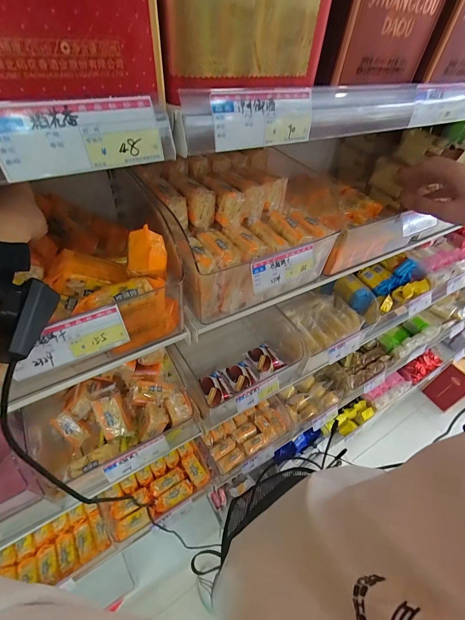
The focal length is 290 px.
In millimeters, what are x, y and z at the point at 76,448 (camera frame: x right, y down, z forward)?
(-287, 259, 539)

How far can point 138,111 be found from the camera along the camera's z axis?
21.9 centimetres

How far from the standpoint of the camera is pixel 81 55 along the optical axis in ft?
0.622

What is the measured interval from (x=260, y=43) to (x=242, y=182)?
0.189 meters

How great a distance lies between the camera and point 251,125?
26.2 centimetres

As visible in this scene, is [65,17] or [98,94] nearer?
[65,17]

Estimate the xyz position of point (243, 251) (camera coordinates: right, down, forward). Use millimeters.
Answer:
(15, -76, 398)

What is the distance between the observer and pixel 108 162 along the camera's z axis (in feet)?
0.724

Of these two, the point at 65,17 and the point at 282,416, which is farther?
the point at 282,416

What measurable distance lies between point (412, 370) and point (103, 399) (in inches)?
49.56

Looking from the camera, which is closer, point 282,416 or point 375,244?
point 375,244

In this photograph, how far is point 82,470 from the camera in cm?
49.5

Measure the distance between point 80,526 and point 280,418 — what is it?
1.837ft

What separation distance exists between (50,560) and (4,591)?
0.757m

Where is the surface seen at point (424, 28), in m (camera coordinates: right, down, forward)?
(0.199, -0.288, 0.314)

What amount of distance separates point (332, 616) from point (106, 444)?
1.499 feet

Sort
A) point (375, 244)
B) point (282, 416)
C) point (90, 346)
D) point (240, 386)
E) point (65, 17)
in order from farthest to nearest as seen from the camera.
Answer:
1. point (282, 416)
2. point (240, 386)
3. point (375, 244)
4. point (90, 346)
5. point (65, 17)

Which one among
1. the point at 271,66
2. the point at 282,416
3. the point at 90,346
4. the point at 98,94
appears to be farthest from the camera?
the point at 282,416

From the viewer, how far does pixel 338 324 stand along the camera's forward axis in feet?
2.472

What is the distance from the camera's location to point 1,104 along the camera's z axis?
0.184m

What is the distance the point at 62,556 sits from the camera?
0.638m

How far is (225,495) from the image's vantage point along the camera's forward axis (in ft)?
3.200

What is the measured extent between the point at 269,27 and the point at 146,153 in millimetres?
138
